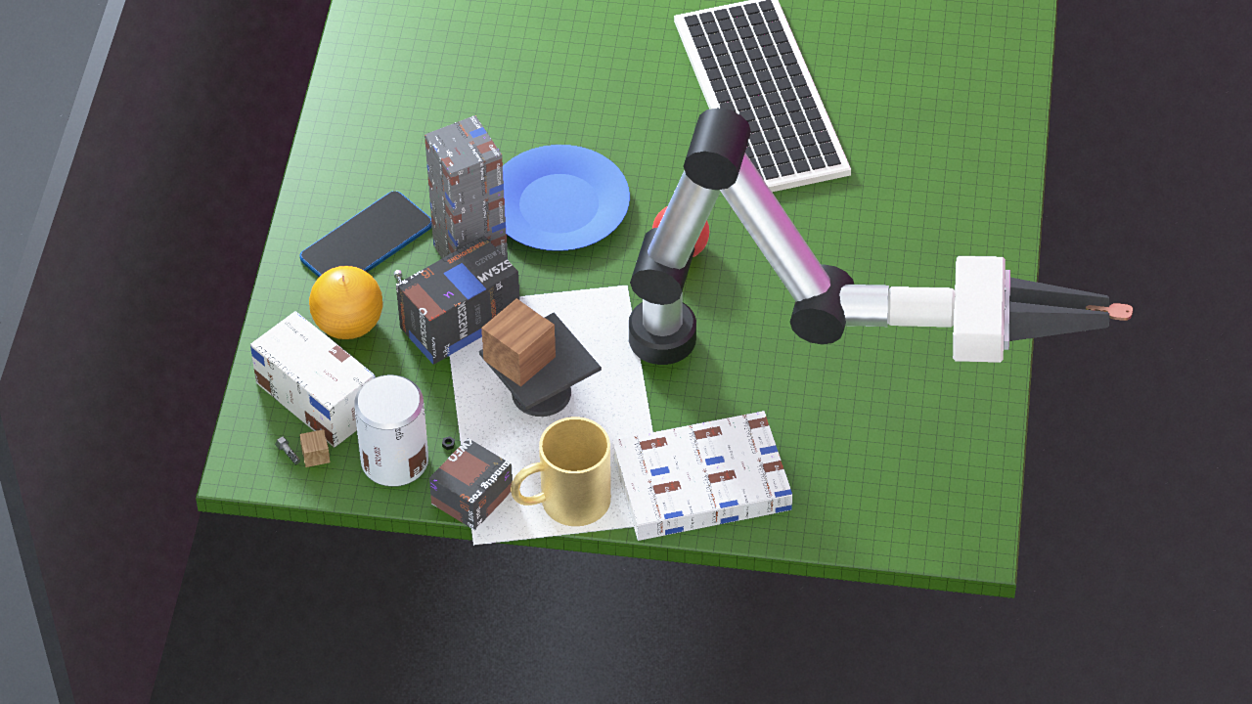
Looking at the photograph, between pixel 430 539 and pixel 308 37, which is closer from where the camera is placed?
pixel 430 539

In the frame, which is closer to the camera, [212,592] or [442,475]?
[442,475]

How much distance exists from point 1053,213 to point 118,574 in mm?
1557

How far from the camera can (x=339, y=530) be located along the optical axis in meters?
4.398

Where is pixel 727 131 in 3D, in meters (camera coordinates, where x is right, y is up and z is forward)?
(0.105, 0.229, 3.326)

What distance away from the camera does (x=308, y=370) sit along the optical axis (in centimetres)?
350.4

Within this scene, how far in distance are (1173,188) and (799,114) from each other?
1149mm

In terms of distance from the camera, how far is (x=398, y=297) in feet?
11.756

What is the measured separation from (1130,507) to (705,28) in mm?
994

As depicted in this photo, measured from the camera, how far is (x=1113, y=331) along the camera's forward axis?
4611 millimetres

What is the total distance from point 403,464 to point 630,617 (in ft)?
2.989

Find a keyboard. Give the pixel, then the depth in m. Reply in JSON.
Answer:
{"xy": [765, 90], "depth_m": 3.838}

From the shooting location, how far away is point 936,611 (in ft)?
14.131

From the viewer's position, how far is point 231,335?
450.2 cm

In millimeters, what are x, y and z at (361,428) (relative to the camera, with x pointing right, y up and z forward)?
(-283, -82, 3429)

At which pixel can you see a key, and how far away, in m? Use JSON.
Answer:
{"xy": [1115, 311], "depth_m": 3.392}

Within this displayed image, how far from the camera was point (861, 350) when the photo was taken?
360.6cm

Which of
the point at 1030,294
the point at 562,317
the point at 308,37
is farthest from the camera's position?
the point at 308,37

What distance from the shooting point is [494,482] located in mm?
3433
